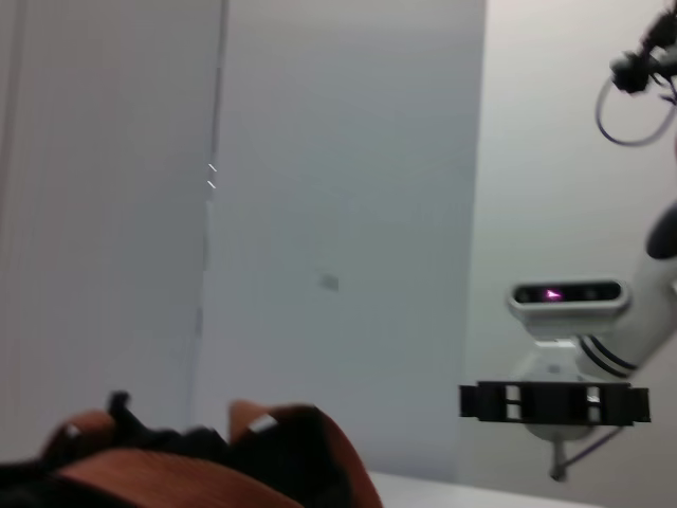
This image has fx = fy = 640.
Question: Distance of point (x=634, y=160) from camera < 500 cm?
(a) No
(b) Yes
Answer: (b)

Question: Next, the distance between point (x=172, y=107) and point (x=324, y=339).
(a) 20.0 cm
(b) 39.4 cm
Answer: (b)

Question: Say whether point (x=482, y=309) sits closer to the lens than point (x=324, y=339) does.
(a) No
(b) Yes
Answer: (a)

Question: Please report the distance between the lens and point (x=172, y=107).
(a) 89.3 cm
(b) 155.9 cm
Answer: (a)

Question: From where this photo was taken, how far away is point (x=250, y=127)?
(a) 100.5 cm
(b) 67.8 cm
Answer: (a)

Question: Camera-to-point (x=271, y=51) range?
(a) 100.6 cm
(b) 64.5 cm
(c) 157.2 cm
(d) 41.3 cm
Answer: (a)

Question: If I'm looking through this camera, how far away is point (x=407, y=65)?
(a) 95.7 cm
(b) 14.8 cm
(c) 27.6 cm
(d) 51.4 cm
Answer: (a)

